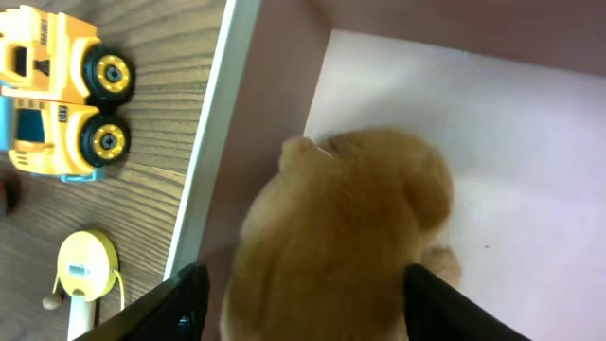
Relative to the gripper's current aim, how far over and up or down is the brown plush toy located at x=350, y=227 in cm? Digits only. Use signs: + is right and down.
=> (1.5, -1.6)
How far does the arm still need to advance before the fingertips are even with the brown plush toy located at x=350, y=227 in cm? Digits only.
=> 0.6
